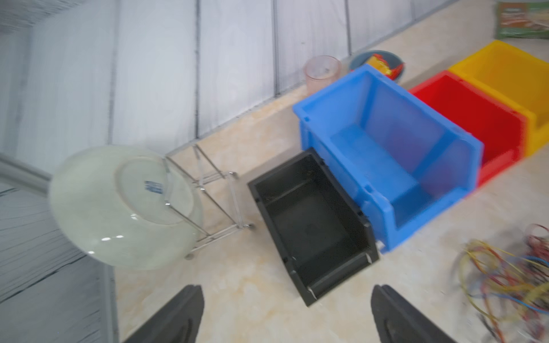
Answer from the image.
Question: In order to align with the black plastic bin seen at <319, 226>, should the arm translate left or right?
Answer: Going by the photo, right.

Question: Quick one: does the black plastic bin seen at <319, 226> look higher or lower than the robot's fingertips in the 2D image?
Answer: The black plastic bin seen at <319, 226> is higher in the 2D image.

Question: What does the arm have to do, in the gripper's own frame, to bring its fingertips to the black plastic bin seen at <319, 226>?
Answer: It's 6.3 cm to the right, 11.8 cm down and 19.0 cm forward.

